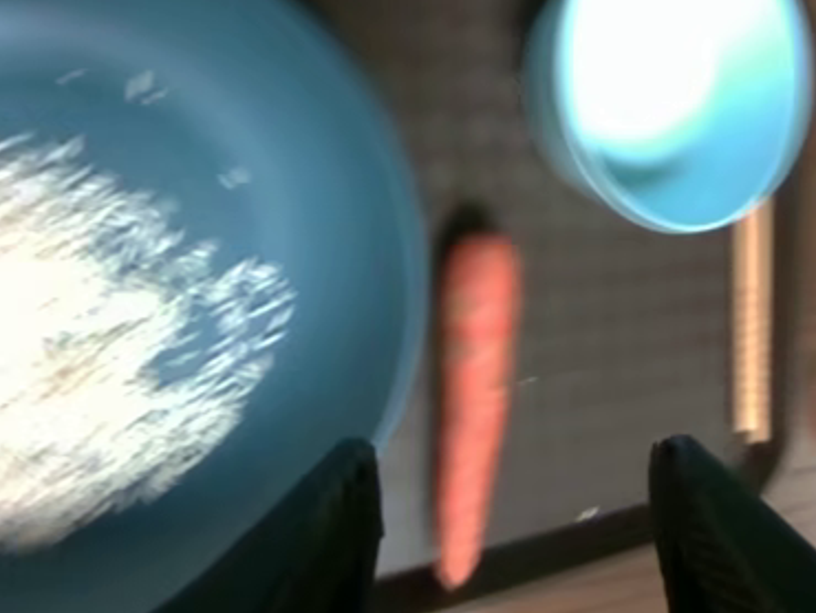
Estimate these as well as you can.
Q: Does moving the carrot a short way to the right in the image take it farther from the rice? Format: JSON
A: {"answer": "yes"}
Q: If the carrot tows the rice behind it, which way is the pair heading in the image, right or left? Format: JSON
A: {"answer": "right"}
Q: If a curtain were drawn across the photo starting from the left edge, would the bowl near [671, 34] be hidden before the centre is? Format: JSON
A: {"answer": "no"}
